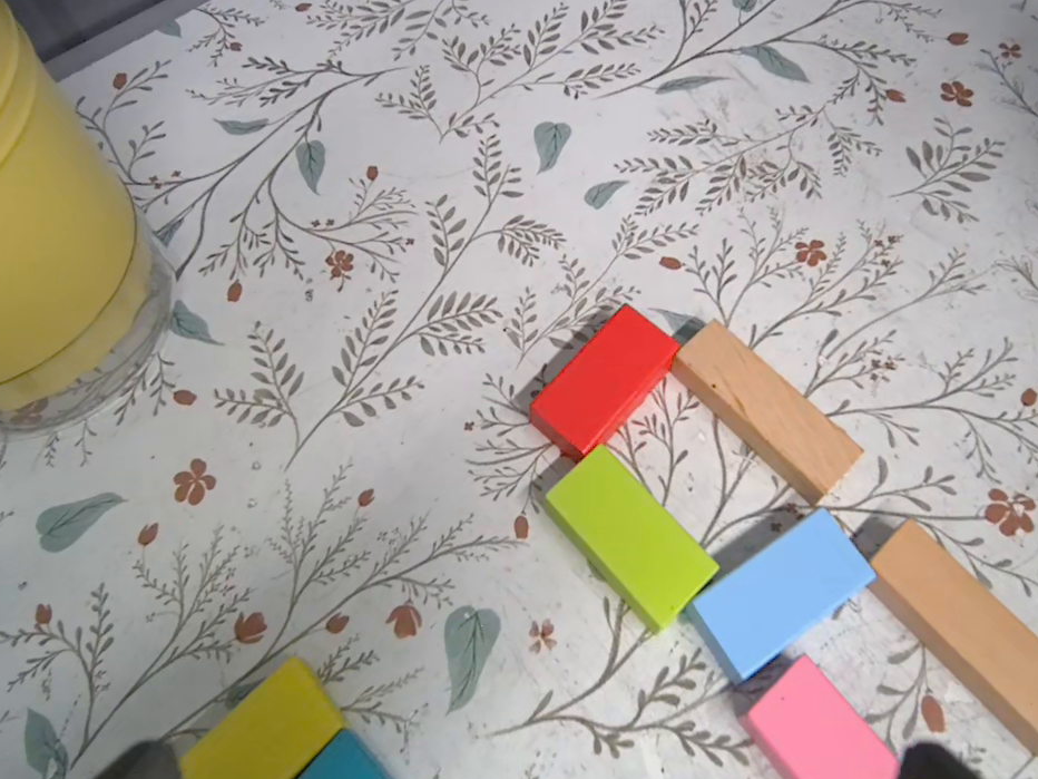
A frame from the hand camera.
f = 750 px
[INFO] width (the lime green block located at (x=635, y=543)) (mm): 32
